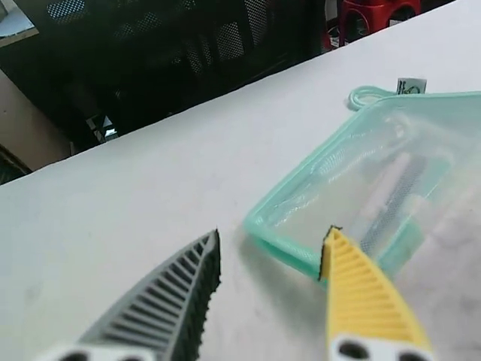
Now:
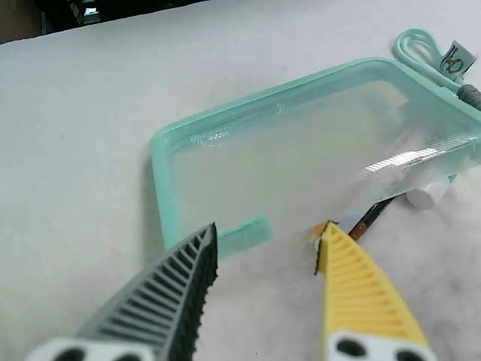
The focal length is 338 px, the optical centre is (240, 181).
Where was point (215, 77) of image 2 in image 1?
[213, 154]
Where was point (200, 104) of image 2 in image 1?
[202, 179]
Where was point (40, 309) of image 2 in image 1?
out of view
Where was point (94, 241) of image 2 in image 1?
hidden
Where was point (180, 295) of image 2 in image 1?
on the gripper
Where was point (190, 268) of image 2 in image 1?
on the gripper
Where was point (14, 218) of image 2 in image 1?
[50, 307]
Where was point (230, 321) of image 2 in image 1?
out of view
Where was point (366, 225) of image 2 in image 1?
hidden
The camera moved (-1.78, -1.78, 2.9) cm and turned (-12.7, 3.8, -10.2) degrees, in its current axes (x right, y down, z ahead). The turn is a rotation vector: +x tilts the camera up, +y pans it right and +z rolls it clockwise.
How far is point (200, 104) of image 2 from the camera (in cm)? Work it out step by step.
In image 1: (202, 179)
Lens distortion: small
With the camera's turn undone = (202, 179) rotated by (12.7, -3.8, 10.2) degrees = (186, 94)
Disparity in x = 186 - 200 = -14 px
Pixels from centre = 186 - 240 = -54 px
Depth = (focal length * move right - pixels from centre * move ahead) / disparity = (338 * (-1.78) - (-54) * 2.9) / (-14) = (-601.64 - (-156.6)) / (-14) = -445.04 / (-14) = 31.8 cm
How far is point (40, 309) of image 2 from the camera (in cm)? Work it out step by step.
In image 1: out of view, so can't triangulate
Depth: about 21.3 cm
